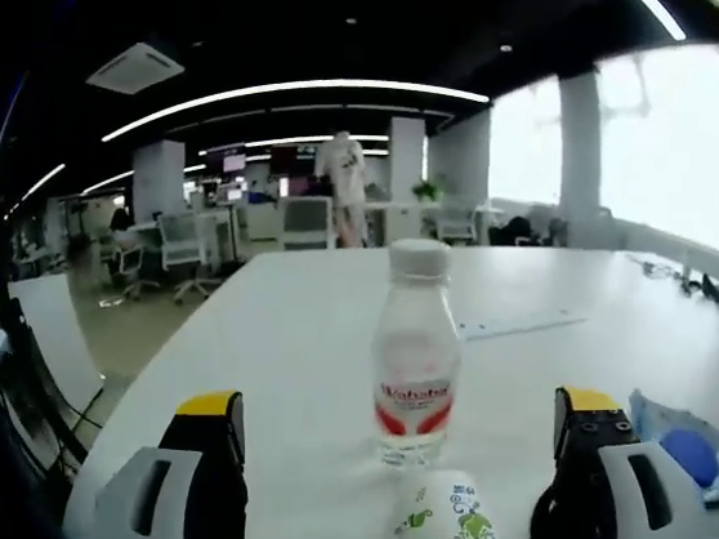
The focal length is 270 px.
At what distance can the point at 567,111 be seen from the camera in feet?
6.64

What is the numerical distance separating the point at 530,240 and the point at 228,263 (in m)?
3.41

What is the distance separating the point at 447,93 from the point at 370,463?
4359 mm

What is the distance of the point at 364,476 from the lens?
0.563ft

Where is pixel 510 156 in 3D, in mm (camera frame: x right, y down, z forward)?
(2156, -1680, 3298)

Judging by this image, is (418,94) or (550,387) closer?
(550,387)

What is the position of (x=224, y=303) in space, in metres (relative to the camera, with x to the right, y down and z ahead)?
(-0.276, 0.066, 0.506)

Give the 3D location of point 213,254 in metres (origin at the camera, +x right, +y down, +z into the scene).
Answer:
(-1.756, -0.185, 2.931)

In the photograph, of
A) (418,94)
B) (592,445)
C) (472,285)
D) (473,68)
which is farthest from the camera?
(418,94)

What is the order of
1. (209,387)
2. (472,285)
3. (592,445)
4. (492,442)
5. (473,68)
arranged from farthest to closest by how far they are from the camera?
(473,68) → (472,285) → (209,387) → (492,442) → (592,445)

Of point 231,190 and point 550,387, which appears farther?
point 231,190

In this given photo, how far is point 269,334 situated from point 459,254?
66.0cm

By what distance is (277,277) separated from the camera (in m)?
0.66

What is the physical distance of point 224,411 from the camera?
8.3 centimetres

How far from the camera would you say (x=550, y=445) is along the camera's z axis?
0.16 metres

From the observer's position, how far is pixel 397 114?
4.95 m

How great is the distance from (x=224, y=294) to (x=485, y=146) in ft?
15.25

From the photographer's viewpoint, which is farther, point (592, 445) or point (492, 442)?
point (492, 442)

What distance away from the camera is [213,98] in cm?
305.2

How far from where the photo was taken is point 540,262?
29.37 inches

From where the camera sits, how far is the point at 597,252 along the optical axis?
3.061 feet

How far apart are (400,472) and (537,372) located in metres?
0.22

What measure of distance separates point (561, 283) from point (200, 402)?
2.458ft
